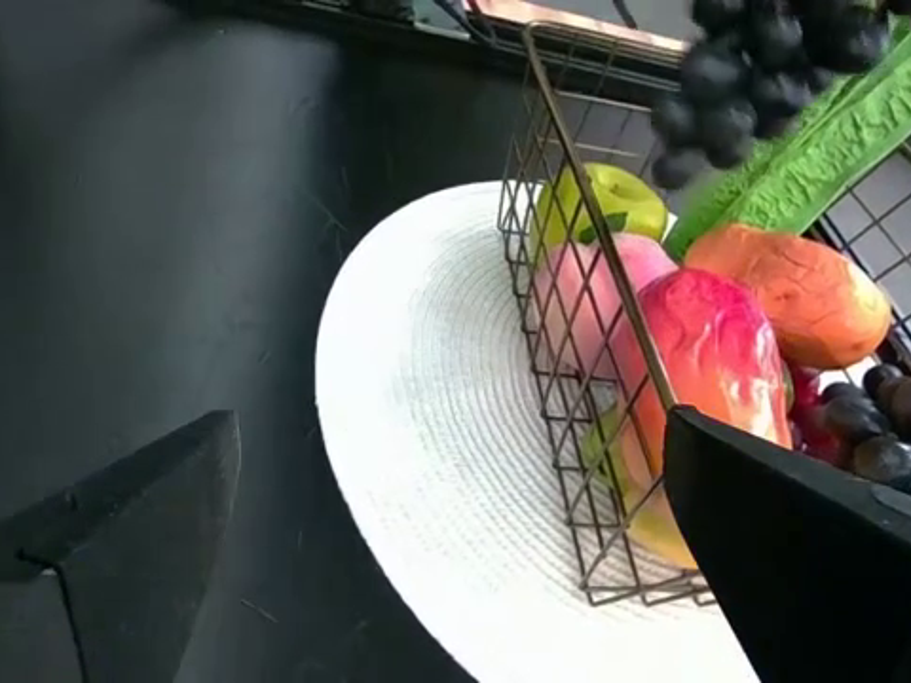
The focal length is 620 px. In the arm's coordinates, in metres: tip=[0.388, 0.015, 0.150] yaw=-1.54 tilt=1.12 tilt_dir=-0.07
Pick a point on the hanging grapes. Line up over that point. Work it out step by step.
Hanging grapes: at (760, 69)
Spot straight below the gripper: (344, 674)
Offset right in the image ≈ 0.122 m
Offset up in the image ≈ 0.172 m
Image right, in the arm's axes = (cos(yaw), sin(yaw)) = (cos(-1.54), sin(-1.54)) = (0.031, -1.000)
Image up, in the arm's axes = (-sin(yaw), cos(yaw)) = (1.000, 0.031)
Move = offset right * image right + offset up * image up = 0.122 * (0.031, -1.000) + 0.172 * (1.000, 0.031) = (0.176, -0.117) m
New position = tip + move = (0.388, 0.015) + (0.176, -0.117) = (0.564, -0.102) m
Length of the move = sqrt(0.176^2 + (-0.117)^2) = 0.211 m
Lined up to begin with (within 0.02 m)? 0.211 >= 0.02, so no
